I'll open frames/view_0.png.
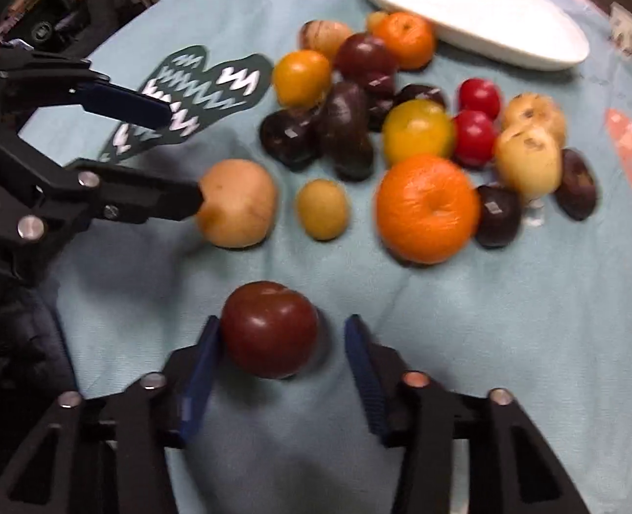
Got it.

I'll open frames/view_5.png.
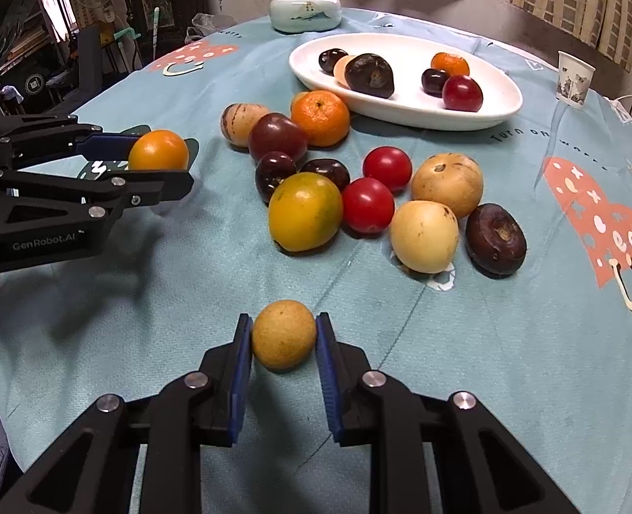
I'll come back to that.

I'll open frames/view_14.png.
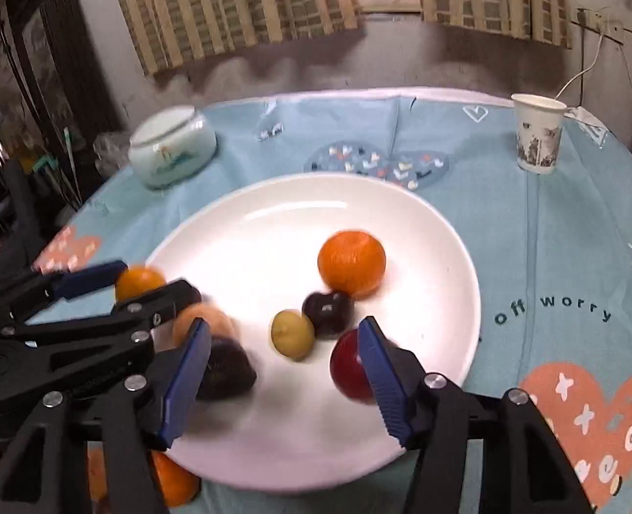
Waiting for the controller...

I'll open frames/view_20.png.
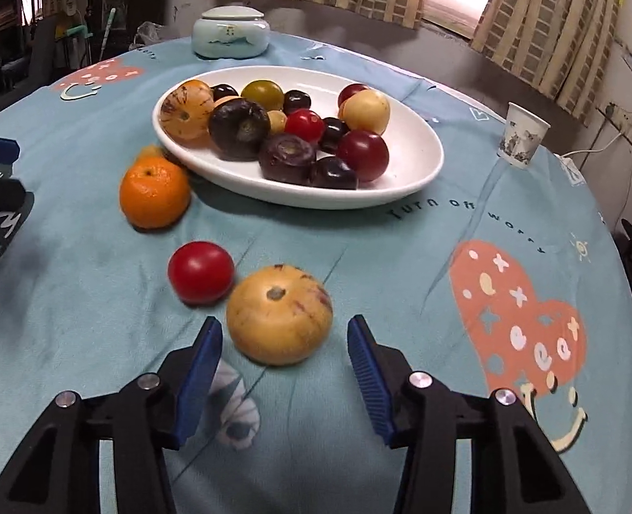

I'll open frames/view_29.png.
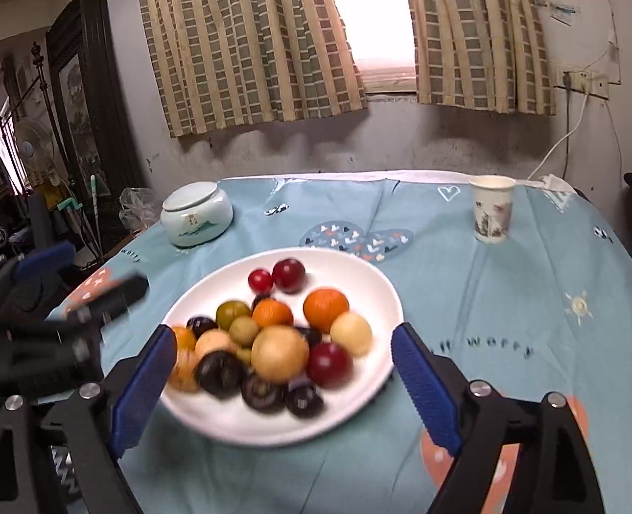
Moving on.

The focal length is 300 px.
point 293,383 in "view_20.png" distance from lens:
5.0 in
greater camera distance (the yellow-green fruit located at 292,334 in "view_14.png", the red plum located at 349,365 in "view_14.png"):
the yellow-green fruit
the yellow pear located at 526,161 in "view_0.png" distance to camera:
4.5 in
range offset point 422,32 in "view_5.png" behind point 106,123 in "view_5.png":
6.8 in
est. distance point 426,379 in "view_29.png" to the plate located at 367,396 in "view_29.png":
5.2 in
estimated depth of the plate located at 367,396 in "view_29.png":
7.9 in
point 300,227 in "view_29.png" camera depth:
19.3 in
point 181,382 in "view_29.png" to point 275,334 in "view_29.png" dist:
4.0 in
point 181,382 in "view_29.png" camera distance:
9.1 in
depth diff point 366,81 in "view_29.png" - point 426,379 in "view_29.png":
32.1 in
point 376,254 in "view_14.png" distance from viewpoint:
7.4 in
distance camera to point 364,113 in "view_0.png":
5.0 in
